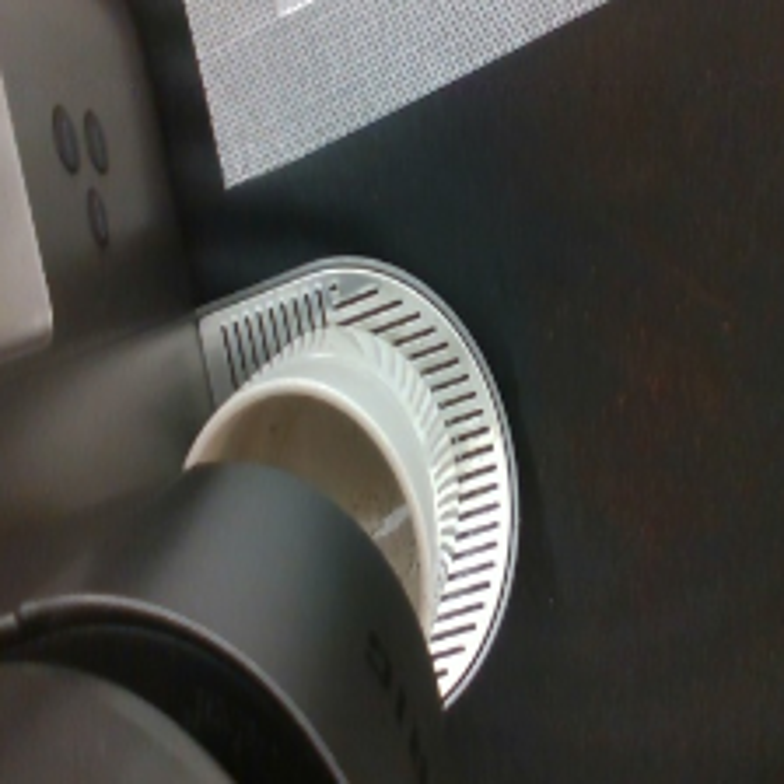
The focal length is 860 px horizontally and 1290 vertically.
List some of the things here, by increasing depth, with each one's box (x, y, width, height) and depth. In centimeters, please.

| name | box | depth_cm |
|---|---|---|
| black coffee machine | [0, 0, 518, 784] | 13.5 |
| white cup | [186, 329, 269, 308] | 29.2 |
| gray woven placemat | [186, 0, 420, 186] | 39.4 |

